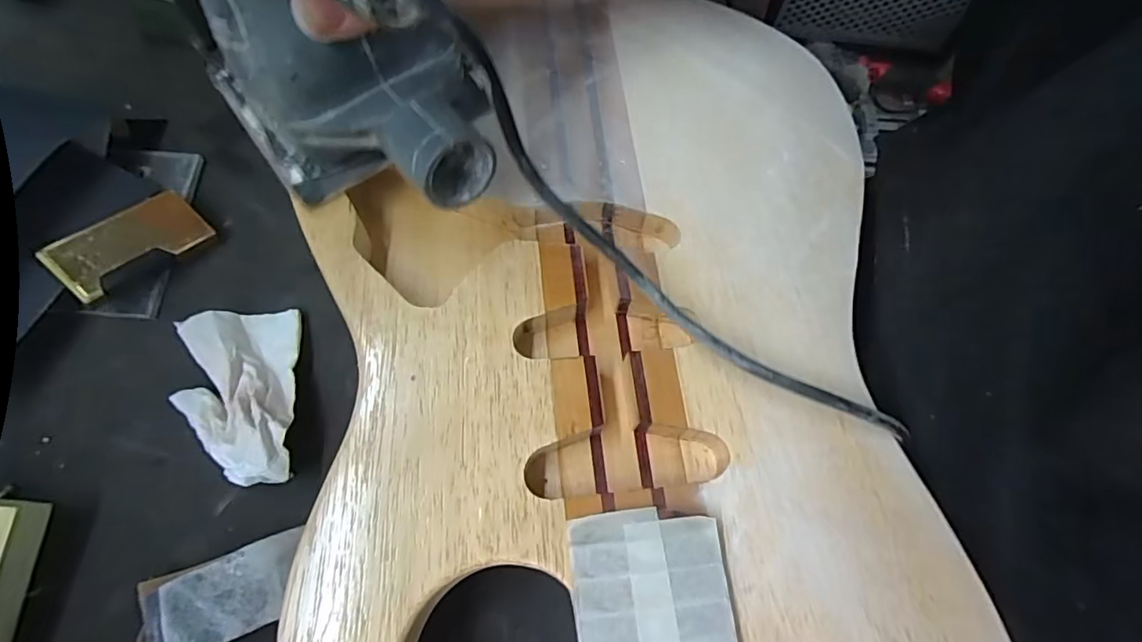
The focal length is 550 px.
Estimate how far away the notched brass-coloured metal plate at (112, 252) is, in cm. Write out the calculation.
Edges: (57, 279), (195, 211)
True size ≈ 8.0 cm
Size in pixels = √((195 − 57)² + (279 − 211)²) = 154 px
Distance from the camera = focal length × true size / size in pixels = 550 × 8.0 / 154 = 28.6 cm
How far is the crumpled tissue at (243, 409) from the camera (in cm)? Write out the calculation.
Edges: (235, 312), (235, 484)
True size ≈ 8.4 cm
Size in pixels = 484 − 312 = 172 px
Distance from the camera = focal length × true size / size in pixels = 550 × 8.4 / 172 = 26.9 cm
